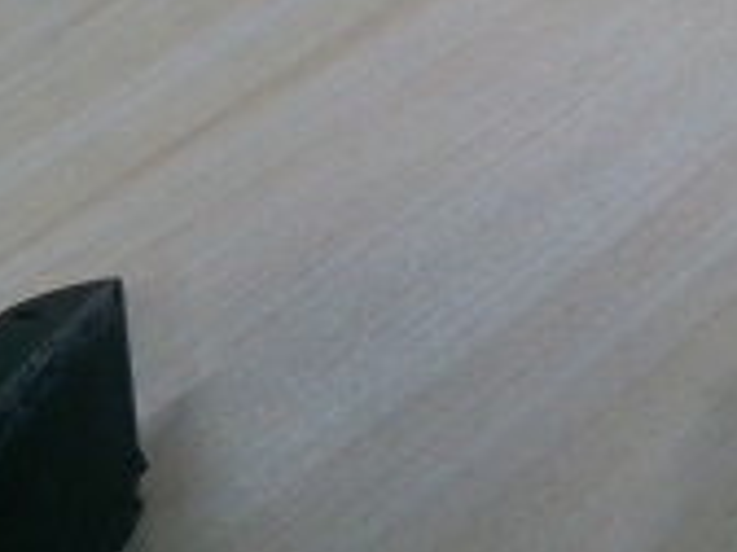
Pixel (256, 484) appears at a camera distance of 0.111m.
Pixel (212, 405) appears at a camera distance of 0.116m.
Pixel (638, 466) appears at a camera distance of 0.109m.
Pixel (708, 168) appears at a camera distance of 0.126m.
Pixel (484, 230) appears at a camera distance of 0.124m.
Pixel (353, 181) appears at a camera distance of 0.128m.
